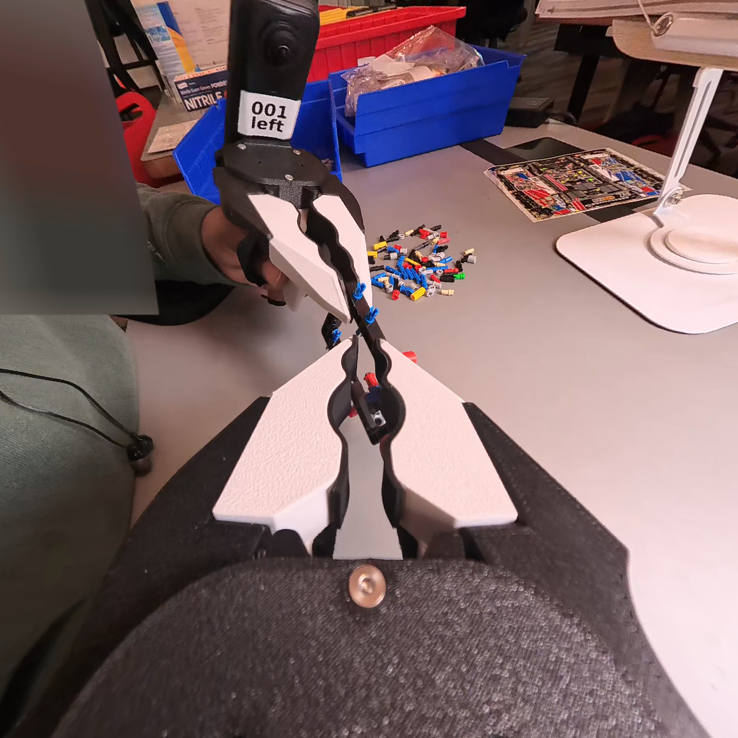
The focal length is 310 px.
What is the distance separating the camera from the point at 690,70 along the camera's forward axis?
4.434ft

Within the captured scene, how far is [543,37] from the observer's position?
3.77 meters

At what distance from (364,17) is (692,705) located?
121.9cm

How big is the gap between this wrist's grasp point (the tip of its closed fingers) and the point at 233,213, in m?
0.12

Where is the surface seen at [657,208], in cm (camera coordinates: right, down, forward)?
(32.3, -18.0, 34.7)

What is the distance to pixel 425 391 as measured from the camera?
0.10 meters

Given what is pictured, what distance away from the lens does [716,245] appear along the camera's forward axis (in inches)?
11.87

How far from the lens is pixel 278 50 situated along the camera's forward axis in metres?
0.18

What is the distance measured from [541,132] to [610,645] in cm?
74.2

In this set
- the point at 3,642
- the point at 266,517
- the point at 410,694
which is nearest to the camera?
the point at 410,694

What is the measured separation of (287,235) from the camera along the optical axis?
0.595 ft

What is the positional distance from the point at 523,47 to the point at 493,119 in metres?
4.79

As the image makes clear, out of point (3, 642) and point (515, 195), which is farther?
point (515, 195)

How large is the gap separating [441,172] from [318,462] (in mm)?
566

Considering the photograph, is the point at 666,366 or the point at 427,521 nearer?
the point at 427,521

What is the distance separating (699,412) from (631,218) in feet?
0.84

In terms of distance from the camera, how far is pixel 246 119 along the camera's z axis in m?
0.21

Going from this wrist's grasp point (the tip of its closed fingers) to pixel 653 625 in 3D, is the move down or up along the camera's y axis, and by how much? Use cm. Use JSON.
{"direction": "down", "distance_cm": 14.2}

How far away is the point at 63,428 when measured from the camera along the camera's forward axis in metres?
0.20

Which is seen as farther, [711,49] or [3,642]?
[711,49]

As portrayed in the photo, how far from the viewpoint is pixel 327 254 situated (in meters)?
0.21

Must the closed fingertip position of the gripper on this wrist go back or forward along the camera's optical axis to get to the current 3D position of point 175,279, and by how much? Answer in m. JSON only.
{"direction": "forward", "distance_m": 0.191}

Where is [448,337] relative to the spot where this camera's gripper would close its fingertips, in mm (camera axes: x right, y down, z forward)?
(74, -15, 133)

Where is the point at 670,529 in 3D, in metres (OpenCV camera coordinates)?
(0.172, 0.092, 0.176)

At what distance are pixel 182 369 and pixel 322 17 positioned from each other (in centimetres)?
113.8

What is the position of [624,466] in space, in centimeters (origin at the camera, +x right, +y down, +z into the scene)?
(16.5, 6.3, 20.0)

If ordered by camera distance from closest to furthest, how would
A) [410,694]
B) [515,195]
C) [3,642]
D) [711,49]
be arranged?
[410,694]
[3,642]
[711,49]
[515,195]
